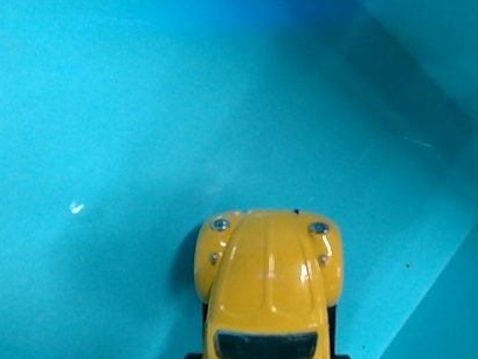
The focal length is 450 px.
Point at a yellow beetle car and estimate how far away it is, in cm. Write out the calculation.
Position in the image: (267, 343)
Edges: (203, 352), (332, 352)
Size in pixels = 332 − 203 = 129 px
True size ≈ 3.9 cm
Depth = focal length × true size ÷ size in pixels = 450 × 3.9 ÷ 129 = 13.6 cm
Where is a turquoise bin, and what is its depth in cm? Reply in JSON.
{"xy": [63, 109], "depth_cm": 14.2}
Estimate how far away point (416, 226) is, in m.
0.215
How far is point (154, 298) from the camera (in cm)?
17.5
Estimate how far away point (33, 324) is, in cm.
15.9
